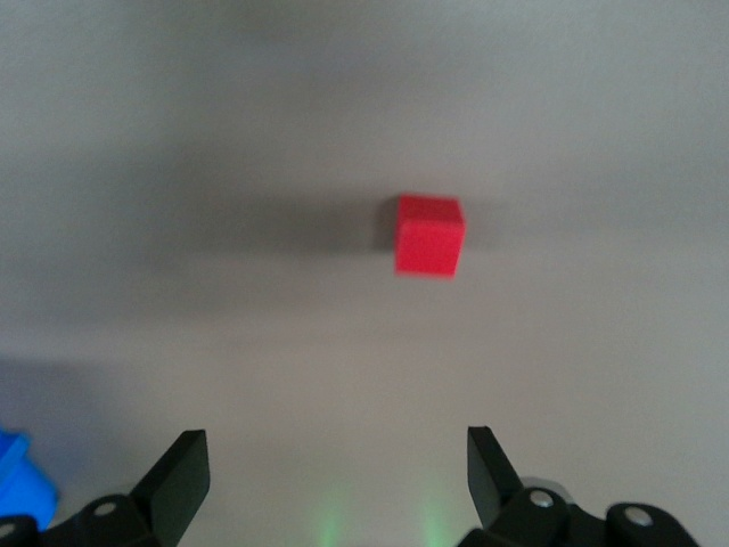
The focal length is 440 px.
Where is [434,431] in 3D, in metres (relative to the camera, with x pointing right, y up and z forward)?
(0.059, -0.137, 0.387)

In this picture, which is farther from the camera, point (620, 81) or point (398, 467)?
point (398, 467)

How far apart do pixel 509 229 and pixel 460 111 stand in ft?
0.260

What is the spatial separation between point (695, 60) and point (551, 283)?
138mm

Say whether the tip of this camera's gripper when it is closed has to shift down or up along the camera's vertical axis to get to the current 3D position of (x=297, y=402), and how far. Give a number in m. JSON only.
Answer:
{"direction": "down", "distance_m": 0.048}

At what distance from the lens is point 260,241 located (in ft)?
0.911

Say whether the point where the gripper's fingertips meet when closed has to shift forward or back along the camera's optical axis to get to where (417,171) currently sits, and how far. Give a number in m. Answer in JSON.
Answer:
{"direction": "forward", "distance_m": 0.083}

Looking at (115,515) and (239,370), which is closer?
(115,515)

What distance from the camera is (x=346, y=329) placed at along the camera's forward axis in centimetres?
32.0

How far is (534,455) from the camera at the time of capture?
1.319ft

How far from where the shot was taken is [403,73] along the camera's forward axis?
0.216 meters

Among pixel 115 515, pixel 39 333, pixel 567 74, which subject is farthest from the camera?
pixel 39 333

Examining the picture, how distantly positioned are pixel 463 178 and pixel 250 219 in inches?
5.06

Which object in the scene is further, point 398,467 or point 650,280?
point 398,467

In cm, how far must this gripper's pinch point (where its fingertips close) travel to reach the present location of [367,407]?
21.3

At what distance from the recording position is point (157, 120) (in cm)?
23.4

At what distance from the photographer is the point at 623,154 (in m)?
0.235

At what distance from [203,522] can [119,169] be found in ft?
1.435

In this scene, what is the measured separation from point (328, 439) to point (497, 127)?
11.91 inches

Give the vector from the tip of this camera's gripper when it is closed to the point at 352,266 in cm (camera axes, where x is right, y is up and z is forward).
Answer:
(0.1, 6.6, 12.3)

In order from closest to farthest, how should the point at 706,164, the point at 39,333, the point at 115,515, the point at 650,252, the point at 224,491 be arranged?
the point at 115,515 < the point at 706,164 < the point at 650,252 < the point at 39,333 < the point at 224,491

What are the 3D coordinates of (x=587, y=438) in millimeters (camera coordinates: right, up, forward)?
(193, -143, 385)

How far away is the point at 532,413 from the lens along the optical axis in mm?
366

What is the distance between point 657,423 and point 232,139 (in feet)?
1.303

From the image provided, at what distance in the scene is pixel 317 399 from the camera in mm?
367

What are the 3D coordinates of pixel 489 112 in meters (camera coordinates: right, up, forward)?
(0.063, 0.084, 0.226)

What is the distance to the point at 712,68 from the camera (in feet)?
0.686
